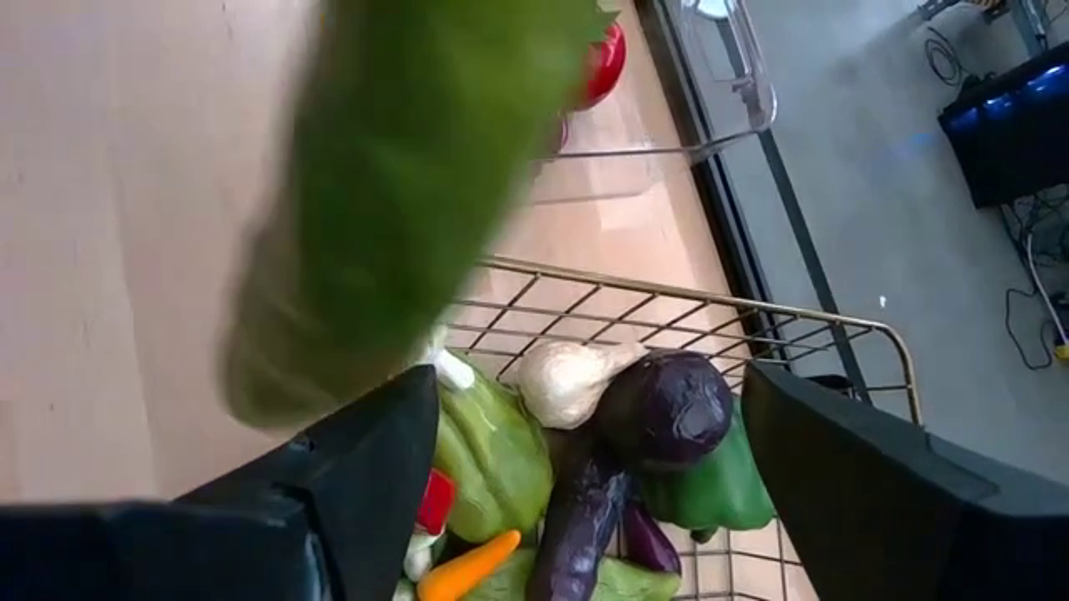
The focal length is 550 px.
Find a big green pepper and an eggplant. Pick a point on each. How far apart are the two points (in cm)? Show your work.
Big green pepper: at (491, 453), depth ≈ 25.5 cm
Eggplant: at (662, 416), depth ≈ 26.0 cm
Offset across the image ≈ 8.3 cm
Depth offset = 26.0 - 25.5 = 0.5 cm
Straight-line distance = sqrt(offset across the image^2 + depth offset^2) = sqrt(8.3^2 + 0.5^2) = 8.3 cm
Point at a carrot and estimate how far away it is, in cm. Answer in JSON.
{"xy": [461, 573], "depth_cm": 25.2}
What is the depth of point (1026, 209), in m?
2.258
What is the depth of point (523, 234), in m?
0.363
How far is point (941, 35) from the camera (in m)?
2.454
